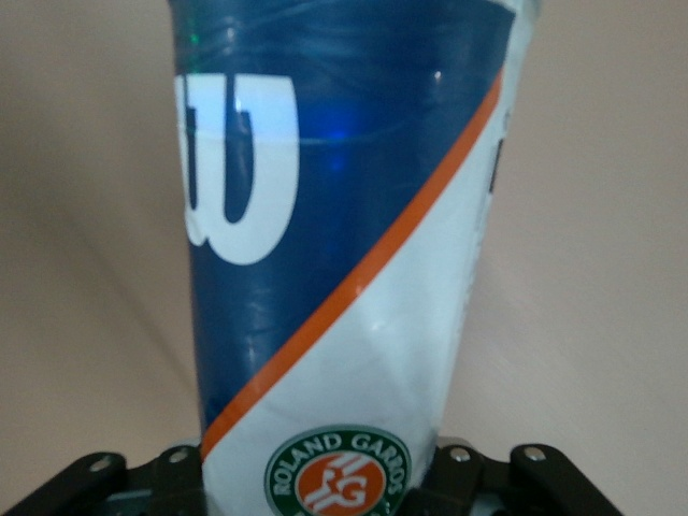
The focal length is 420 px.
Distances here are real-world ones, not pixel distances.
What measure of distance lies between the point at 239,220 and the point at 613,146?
0.734 ft

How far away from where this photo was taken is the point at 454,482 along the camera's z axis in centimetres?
10.1

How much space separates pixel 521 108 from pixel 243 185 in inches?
7.90

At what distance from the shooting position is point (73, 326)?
0.271 meters

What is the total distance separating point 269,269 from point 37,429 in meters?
0.310

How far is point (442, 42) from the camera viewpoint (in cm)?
6.8

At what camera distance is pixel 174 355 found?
264mm

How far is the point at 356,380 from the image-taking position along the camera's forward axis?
7.9 centimetres

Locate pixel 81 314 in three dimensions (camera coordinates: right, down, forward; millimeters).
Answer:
(-173, 36, 269)

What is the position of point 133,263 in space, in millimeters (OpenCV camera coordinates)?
(-134, 3, 261)

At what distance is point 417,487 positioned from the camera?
9.2cm

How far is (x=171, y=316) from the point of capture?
0.857ft

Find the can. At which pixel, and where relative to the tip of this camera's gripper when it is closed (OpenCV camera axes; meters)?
(344,270), offset (0.010, -0.058, -0.090)

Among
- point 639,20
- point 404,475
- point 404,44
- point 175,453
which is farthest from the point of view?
point 639,20

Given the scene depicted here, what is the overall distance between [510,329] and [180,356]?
0.663ft

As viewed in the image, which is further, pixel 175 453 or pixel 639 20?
pixel 639 20

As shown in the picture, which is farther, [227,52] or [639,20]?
[639,20]

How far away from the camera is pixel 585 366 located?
23.3 cm
